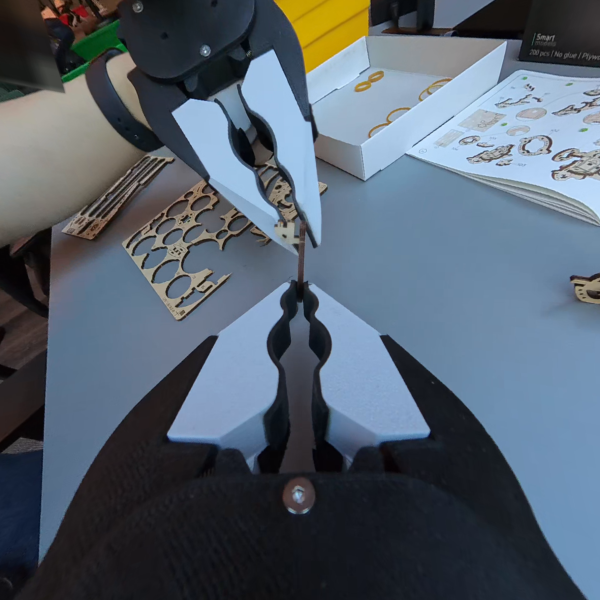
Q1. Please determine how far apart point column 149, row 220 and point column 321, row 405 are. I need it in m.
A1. 0.344 m

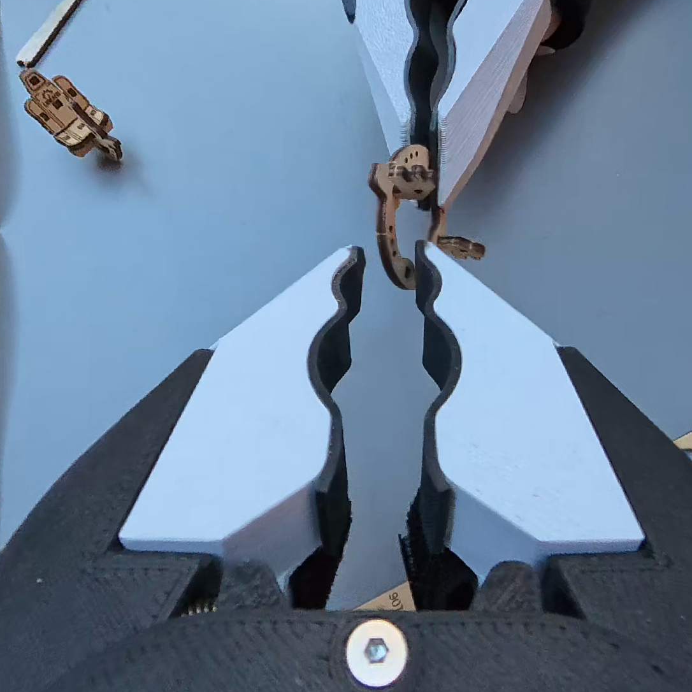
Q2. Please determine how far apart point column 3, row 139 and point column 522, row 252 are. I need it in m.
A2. 0.234 m

